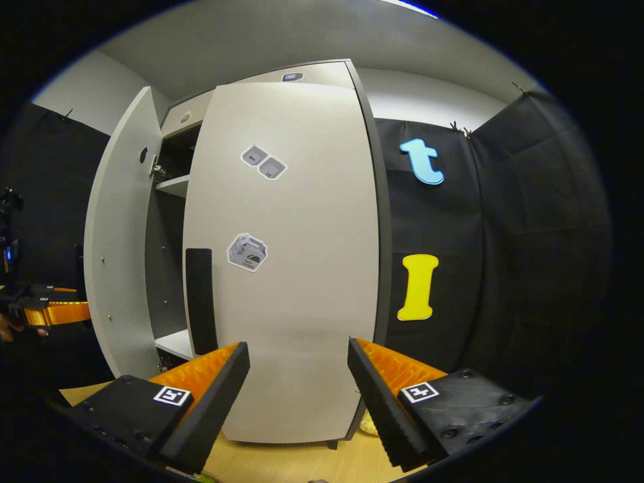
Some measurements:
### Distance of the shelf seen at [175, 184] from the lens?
It's roughly 395 millimetres from the lens.

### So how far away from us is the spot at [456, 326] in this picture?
Estimated at 784 millimetres.

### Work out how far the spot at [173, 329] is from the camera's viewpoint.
409 millimetres from the camera.

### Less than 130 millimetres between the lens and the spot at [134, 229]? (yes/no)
No.

